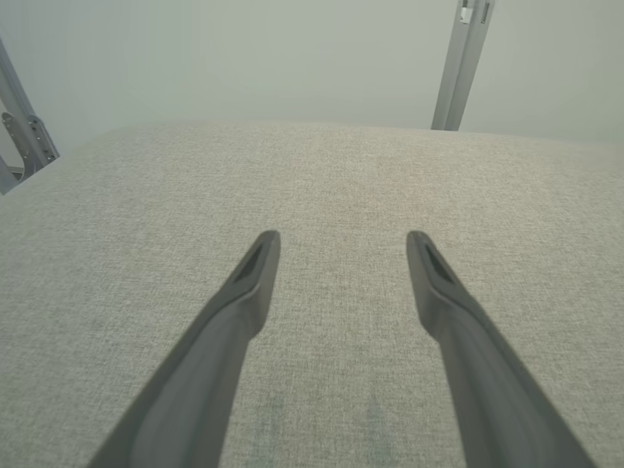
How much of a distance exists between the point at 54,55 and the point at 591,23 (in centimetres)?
113.9

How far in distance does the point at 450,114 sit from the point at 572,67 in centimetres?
26.2

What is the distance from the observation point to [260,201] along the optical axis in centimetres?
27.4

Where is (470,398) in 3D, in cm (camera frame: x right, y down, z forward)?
(3.2, 3.3, 6.1)

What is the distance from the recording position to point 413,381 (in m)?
0.16

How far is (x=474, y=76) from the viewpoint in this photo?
0.65 m

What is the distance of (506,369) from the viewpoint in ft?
0.19

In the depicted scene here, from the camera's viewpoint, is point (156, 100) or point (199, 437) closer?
point (199, 437)

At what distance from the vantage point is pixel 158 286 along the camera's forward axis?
21.1cm

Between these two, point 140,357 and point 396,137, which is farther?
point 396,137

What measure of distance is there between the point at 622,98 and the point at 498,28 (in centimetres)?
34.7

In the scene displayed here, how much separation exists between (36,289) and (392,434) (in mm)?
234

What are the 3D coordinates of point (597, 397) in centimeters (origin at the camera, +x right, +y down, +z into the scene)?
(14.8, 8.6, 15.2)

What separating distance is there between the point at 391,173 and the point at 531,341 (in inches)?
7.29

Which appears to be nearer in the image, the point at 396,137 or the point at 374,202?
the point at 374,202

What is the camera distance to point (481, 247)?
0.745ft

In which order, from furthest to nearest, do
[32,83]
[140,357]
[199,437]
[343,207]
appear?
[32,83]
[343,207]
[140,357]
[199,437]

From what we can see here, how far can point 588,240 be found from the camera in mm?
230

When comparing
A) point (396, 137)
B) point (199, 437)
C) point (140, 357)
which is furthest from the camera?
point (396, 137)

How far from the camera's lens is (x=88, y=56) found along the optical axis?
69.7 cm

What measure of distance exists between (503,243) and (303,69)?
1.916ft

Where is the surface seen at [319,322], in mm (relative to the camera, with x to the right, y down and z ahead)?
(5, 51, 189)

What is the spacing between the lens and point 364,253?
0.23m
